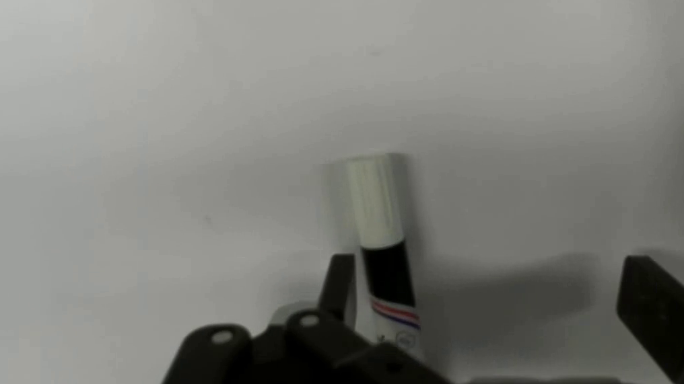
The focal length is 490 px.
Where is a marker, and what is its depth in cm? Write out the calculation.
Location: (376, 218)
Edge pixels: (364, 262), (407, 254)
Size in pixels = √((407 − 364)² + (262 − 254)²) = 44 px
Actual size ≈ 1.5 cm
Depth = focal length × actual size / size in pixels = 490 × 1.5 / 44 = 16.7 cm
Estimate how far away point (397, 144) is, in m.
0.168
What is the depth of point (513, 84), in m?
0.161
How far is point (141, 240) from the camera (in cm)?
18.1
